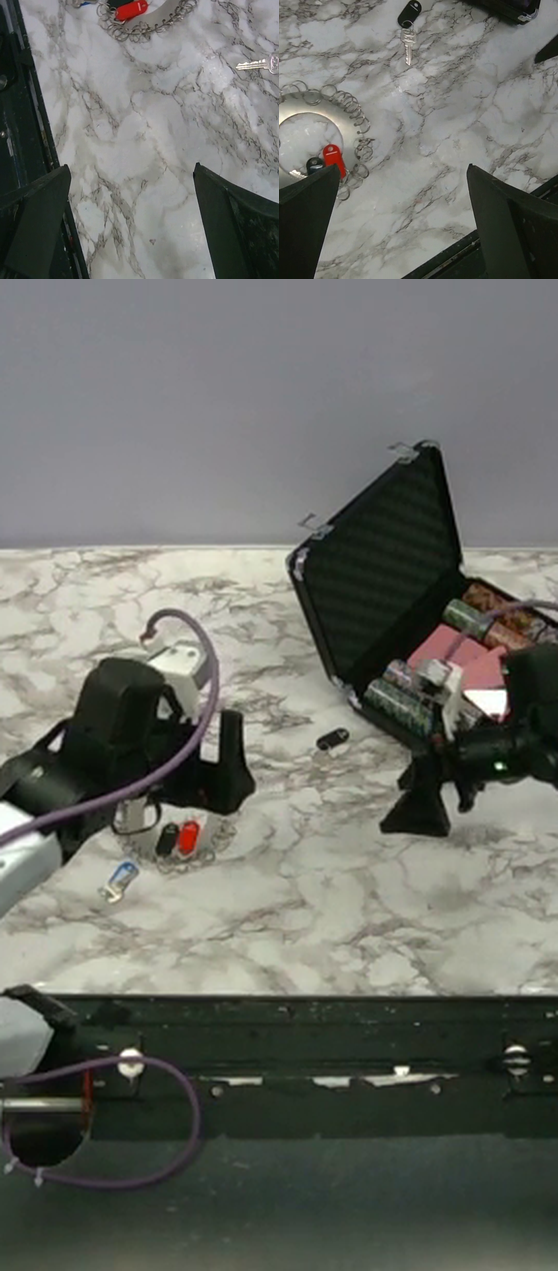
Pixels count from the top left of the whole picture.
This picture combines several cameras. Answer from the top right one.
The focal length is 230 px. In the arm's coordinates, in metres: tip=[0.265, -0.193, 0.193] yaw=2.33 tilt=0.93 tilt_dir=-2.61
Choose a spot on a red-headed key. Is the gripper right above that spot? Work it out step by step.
Red-headed key: pixel (333, 158)
Going straight down, the gripper lands at: (371, 158)
Gap right in the picture ≈ -0.050 m
Gap up in the picture ≈ 0.002 m
Picture right, in the arm's axes = (cos(yaw), sin(yaw)) = (cos(2.33), sin(2.33)) = (-0.688, 0.725)
Picture up, in the arm's axes = (-sin(yaw), cos(yaw)) = (-0.725, -0.688)
Move = gap right × picture right + gap up × picture up = -0.050 × (-0.688, 0.725) + 0.002 × (-0.725, -0.688) = (0.033, -0.038) m
New position = tip + move = (0.265, -0.193) + (0.033, -0.038) = (0.298, -0.231) m
Length of the move = √(0.033² + (-0.038)²) = 0.050 m
Lined up (within 0.02 m)? 0.050 ≥ 0.02, so no
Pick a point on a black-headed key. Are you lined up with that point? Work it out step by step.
Black-headed key: pixel (314, 164)
Going straight down, the gripper lands at: (371, 158)
Gap right in the picture ≈ -0.073 m
Gap up in the picture ≈ -0.006 m
Picture right, in the arm's axes = (cos(yaw), sin(yaw)) = (cos(2.33), sin(2.33)) = (-0.688, 0.725)
Picture up, in the arm's axes = (-sin(yaw), cos(yaw)) = (-0.725, -0.688)
Move = gap right × picture right + gap up × picture up = -0.073 × (-0.688, 0.725) + (-0.006) × (-0.725, -0.688) = (0.055, -0.049) m
New position = tip + move = (0.265, -0.193) + (0.055, -0.049) = (0.320, -0.242) m
Length of the move = √(0.055² + (-0.049)²) = 0.074 m
Lined up (within 0.02 m)? 0.074 ≥ 0.02, so no
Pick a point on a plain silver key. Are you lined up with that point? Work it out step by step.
Plain silver key: pixel (408, 43)
Going straight down, the gripper lands at: (371, 158)
Gap right in the picture ≈ 0.053 m
Gap up in the picture ≈ 0.168 m
Picture right, in the arm's axes = (cos(yaw), sin(yaw)) = (cos(2.33), sin(2.33)) = (-0.688, 0.725)
Picture up, in the arm's axes = (-sin(yaw), cos(yaw)) = (-0.725, -0.688)
Move = gap right × picture right + gap up × picture up = 0.053 × (-0.688, 0.725) + 0.168 × (-0.725, -0.688) = (-0.158, -0.077) m
New position = tip + move = (0.265, -0.193) + (-0.158, -0.077) = (0.107, -0.270) m
Length of the move = √((-0.158)² + (-0.077)²) = 0.176 m
Lined up (within 0.02 m)? 0.176 ≥ 0.02, so no
